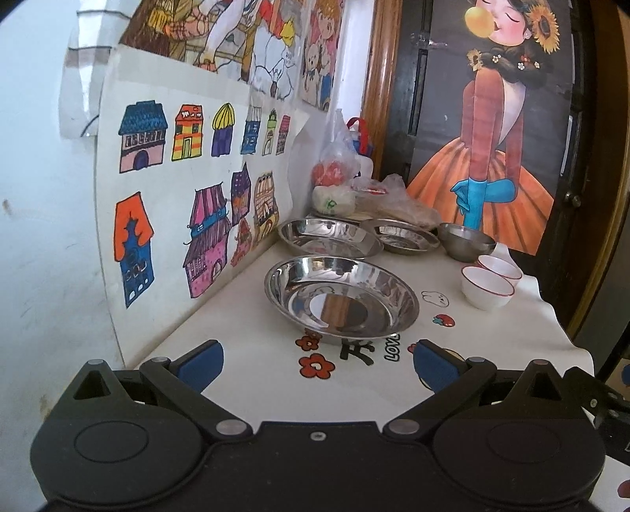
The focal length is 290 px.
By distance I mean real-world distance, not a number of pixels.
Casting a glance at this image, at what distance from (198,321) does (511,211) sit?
3.615ft

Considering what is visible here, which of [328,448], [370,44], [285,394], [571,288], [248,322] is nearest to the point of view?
[328,448]

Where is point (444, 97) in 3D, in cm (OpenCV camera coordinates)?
(43.5, -59.7, 81.3)

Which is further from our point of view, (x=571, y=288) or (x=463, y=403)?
(x=571, y=288)

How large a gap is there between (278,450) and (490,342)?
0.337 meters

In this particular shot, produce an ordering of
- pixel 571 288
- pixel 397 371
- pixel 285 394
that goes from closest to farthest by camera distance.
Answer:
pixel 285 394 < pixel 397 371 < pixel 571 288

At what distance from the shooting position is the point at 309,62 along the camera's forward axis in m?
0.435

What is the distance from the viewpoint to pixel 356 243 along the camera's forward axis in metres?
0.473

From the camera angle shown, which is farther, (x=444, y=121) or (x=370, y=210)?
(x=444, y=121)

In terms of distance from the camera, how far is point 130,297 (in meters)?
0.193

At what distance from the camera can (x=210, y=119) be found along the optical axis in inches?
9.14

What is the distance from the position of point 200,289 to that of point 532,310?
19.21 inches

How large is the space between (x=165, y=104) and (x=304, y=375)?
0.242m

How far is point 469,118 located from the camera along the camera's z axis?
823mm

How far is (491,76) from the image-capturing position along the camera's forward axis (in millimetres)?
730

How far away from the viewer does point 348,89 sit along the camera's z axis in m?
0.691

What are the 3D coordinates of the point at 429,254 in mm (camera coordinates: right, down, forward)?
(215, -34, 538)

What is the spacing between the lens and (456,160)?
90.0 centimetres

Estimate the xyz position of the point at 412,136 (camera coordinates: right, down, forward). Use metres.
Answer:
(0.327, -0.464, 0.902)

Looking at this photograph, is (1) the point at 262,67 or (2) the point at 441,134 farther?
(2) the point at 441,134

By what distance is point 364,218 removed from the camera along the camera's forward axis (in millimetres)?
622

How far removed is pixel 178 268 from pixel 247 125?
17.9 cm

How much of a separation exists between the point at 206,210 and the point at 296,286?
0.447ft
